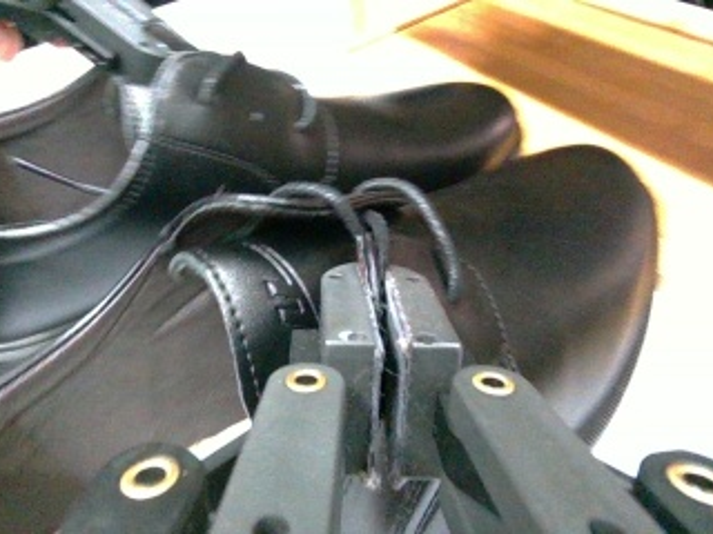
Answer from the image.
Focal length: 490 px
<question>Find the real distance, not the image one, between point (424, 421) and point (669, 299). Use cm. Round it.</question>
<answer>about 19 centimeters</answer>
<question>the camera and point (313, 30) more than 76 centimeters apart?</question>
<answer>nope</answer>
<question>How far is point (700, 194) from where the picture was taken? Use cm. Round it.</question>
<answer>about 25 centimeters</answer>
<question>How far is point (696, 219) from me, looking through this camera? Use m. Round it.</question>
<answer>about 0.24 meters</answer>
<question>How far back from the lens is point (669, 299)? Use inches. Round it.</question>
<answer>about 9 inches</answer>
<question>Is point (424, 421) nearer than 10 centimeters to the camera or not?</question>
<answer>yep</answer>
